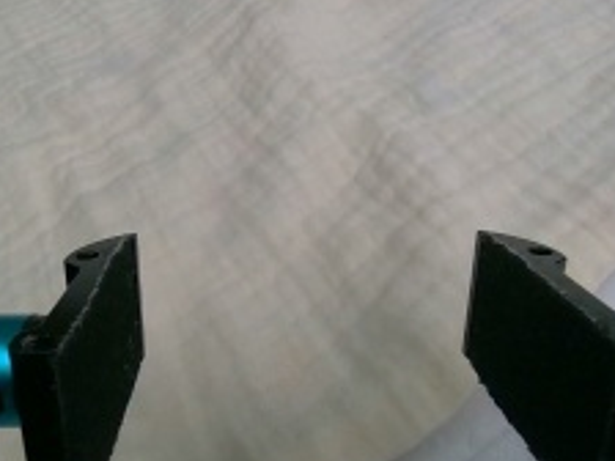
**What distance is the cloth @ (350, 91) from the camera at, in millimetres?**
190 millimetres.

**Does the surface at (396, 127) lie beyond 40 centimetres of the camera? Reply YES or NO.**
NO.

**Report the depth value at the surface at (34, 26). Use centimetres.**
23.3 centimetres.

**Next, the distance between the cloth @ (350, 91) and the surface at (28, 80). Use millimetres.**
117 millimetres.

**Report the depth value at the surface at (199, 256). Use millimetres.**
156 millimetres.

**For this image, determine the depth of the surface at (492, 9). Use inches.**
8.2 inches.

